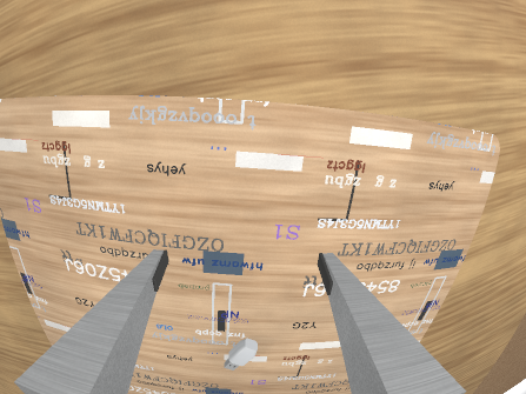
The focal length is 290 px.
does the plug fall within 1.6 in of gripper tips
Write 1 for yes and 0 for no.

0

Please report the up or down distance, in the wrist camera image, between the gripper's pointing line and the spot at pixel (13, 33). Give it in inches. No need to be exact. Number only. Positive means down.

-4

Which way to the spot at pixel (13, 33) from the tool tip, left or right?

left

